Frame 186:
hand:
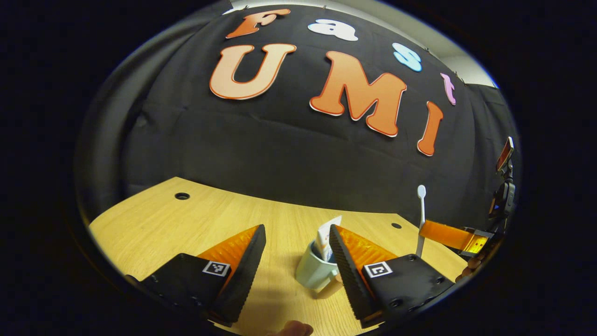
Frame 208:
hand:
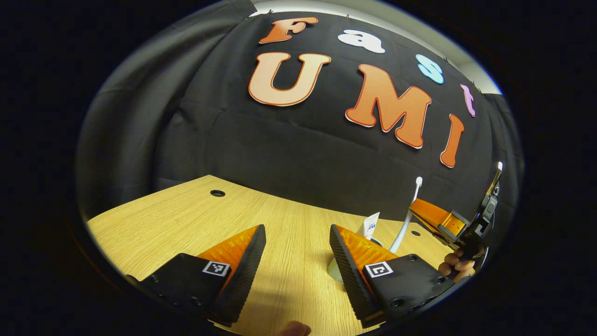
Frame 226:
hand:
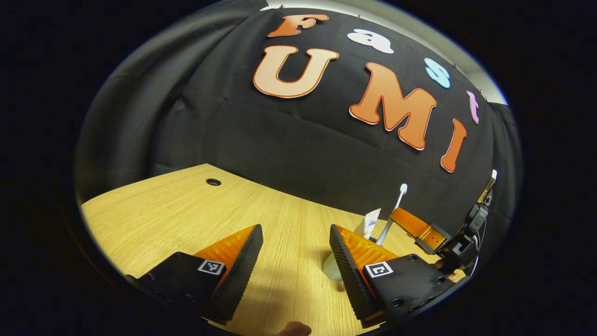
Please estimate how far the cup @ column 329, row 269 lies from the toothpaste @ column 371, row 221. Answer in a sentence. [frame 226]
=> The distance is about 13.5 cm.
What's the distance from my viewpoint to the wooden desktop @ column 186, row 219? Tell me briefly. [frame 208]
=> Roughly 26.8 cm from the viewpoint.
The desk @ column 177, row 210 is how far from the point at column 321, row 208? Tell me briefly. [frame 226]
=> Around 49.6 cm, point to point.
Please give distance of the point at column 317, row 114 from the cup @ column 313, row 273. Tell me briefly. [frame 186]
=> approx 51.7 cm
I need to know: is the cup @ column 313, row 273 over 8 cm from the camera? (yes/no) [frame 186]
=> yes
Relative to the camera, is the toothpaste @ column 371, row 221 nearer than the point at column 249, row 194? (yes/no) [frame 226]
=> yes
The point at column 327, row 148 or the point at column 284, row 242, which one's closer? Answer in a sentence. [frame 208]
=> The point at column 284, row 242 is closer to the camera.
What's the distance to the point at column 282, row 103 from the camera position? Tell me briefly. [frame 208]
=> About 52.7 cm.
